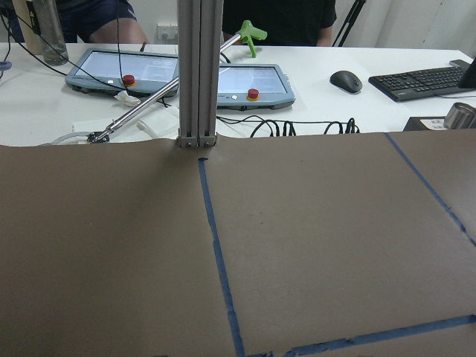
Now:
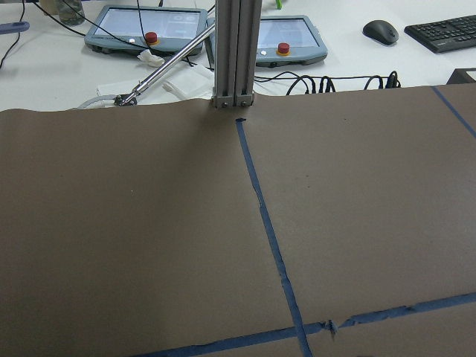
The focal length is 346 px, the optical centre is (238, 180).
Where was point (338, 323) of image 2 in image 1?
[279, 354]
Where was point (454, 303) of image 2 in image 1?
[391, 337]
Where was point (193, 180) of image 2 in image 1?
[151, 214]
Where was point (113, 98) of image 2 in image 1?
[87, 135]
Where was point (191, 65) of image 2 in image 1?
[166, 106]
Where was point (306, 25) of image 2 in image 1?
[276, 73]
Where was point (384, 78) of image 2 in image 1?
[344, 124]
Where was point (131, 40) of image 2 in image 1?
[109, 81]
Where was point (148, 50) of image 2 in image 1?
[125, 91]
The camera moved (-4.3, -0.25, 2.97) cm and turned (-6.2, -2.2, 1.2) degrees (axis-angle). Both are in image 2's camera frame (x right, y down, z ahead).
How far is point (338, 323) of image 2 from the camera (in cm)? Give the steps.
Match in image 1: (279, 354)
Lens distortion: small
Corrected for the turn = (279, 354) rotated by (6.2, 2.2, -1.2) degrees = (293, 309)
Disparity in x = 293 - 338 = -45 px
Pixels from centre = 293 - 238 = 55 px
Depth = (focal length · move right - pixels from centre · move ahead) / disparity = (346 · (-4.3) - 55 · 2.97) / (-45) = (-1487.8 - 163.35) / (-45) = -1651.15 / (-45) = 36.7 cm
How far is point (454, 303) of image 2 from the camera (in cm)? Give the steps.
Match in image 1: (391, 337)
Lens distortion: small
Corrected for the turn = (391, 337) rotated by (6.2, 2.2, -1.2) degrees = (403, 293)
Disparity in x = 403 - 454 = -51 px
Pixels from centre = 403 - 238 = 165 px
Depth = (focal length · move right - pixels from centre · move ahead) / disparity = (346 · (-4.3) - 165 · 2.97) / (-51) = (-1487.8 - 490.05) / (-51) = -1977.85 / (-51) = 38.8 cm
